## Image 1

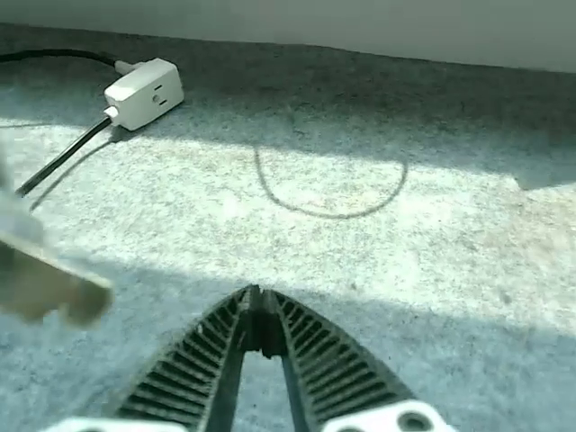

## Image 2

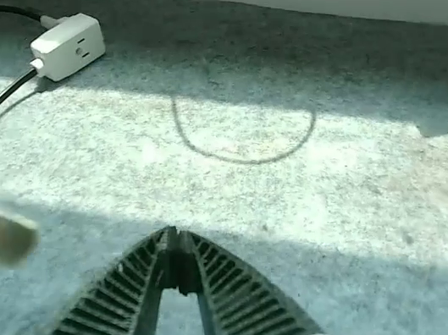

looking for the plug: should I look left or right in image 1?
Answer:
left
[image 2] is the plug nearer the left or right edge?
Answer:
left
